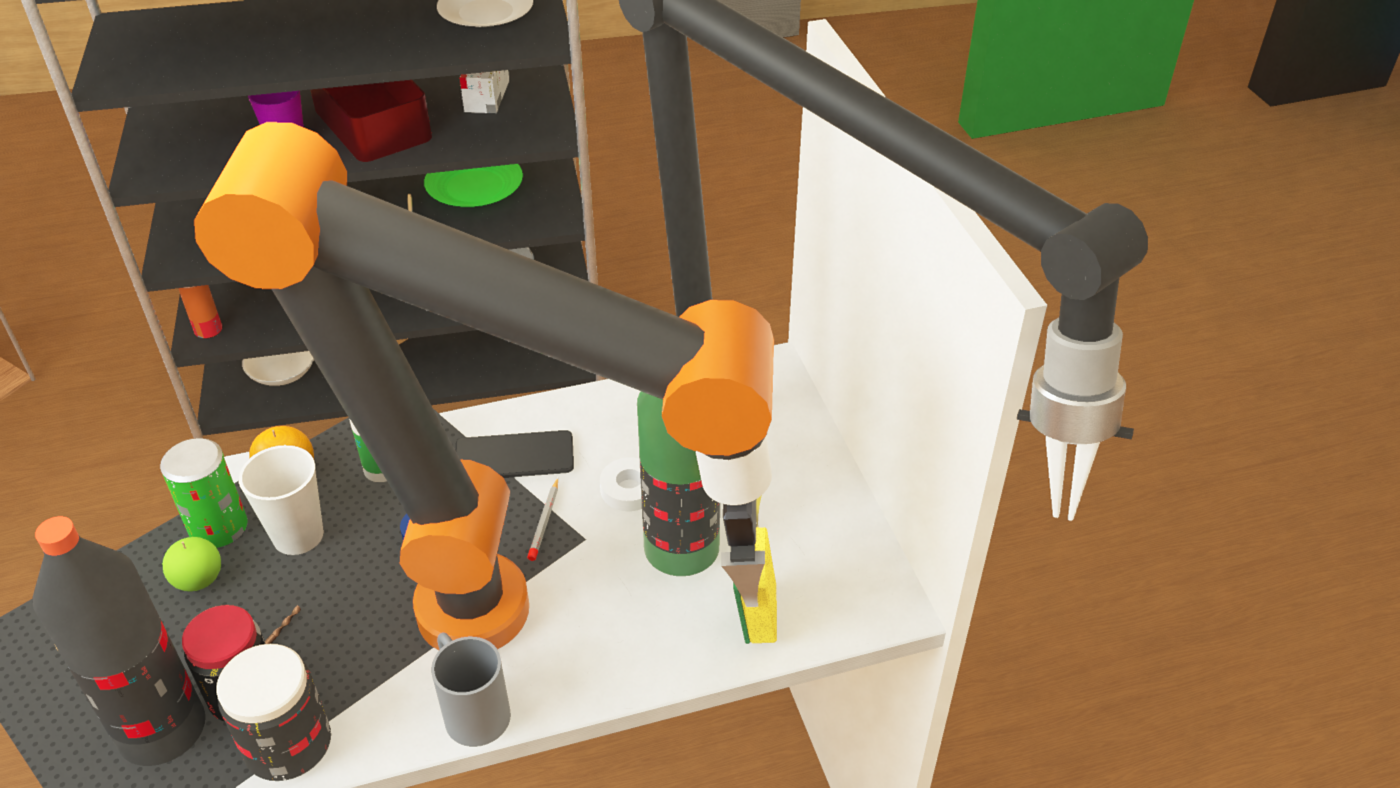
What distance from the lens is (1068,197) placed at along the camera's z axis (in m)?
3.19

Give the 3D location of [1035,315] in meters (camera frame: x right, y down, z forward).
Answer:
(0.281, -0.066, 1.070)

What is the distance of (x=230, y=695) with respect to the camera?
1.19m

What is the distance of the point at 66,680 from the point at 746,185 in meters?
2.20

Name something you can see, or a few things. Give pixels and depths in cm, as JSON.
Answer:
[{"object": "bottle", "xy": [115, 646], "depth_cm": 114.7}, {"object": "jar", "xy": [273, 712], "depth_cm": 118.5}]

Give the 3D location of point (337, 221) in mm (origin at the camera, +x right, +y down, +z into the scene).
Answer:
(-289, -137, 1015)

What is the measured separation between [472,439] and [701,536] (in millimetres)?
353

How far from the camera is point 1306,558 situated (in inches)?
92.86

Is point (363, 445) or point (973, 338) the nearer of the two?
point (973, 338)

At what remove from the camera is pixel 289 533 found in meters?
1.43

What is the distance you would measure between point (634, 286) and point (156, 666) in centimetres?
184.5

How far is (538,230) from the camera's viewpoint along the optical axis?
7.992 ft

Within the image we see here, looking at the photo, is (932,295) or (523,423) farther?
(523,423)

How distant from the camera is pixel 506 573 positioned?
140.3cm

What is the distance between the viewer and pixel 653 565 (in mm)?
1453

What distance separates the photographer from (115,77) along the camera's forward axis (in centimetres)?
211.6

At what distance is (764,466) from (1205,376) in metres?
1.84

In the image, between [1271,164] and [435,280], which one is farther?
[1271,164]
